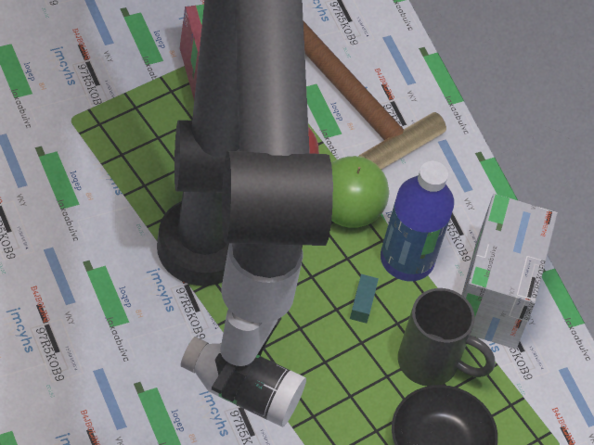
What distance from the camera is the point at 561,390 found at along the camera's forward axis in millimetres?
2356

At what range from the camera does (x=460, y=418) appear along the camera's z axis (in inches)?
91.08

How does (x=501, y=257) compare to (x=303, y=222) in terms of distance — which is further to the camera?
(x=501, y=257)

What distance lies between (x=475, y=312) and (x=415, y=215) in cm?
12.7

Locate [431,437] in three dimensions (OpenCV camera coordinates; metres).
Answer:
(0.140, 0.225, 2.300)

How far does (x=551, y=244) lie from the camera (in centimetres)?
339.0

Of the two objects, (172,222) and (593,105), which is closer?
(172,222)

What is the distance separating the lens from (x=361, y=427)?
7.546 ft

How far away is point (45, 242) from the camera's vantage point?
2.378 metres

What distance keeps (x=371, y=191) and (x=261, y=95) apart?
638 mm

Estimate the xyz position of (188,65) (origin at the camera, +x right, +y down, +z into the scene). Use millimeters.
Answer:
(-123, -180, 2507)

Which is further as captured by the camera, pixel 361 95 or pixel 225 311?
pixel 361 95

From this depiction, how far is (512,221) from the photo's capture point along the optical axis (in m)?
2.350

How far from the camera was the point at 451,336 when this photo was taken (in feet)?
7.718

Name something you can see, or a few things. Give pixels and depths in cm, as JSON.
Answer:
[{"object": "bottle", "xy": [418, 223], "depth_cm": 231.5}, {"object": "hammer", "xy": [371, 108], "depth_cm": 250.2}]

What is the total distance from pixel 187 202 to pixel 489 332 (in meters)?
0.358

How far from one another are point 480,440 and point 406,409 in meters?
0.084

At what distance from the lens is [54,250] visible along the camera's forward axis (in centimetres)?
237.4
